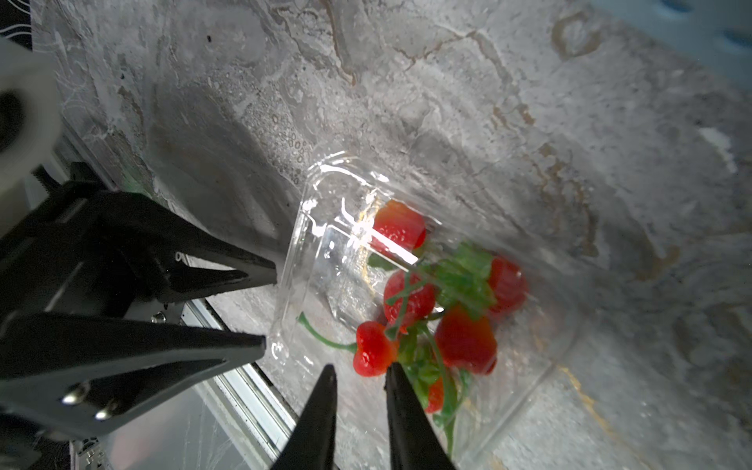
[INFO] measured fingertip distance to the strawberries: 4.2 cm.
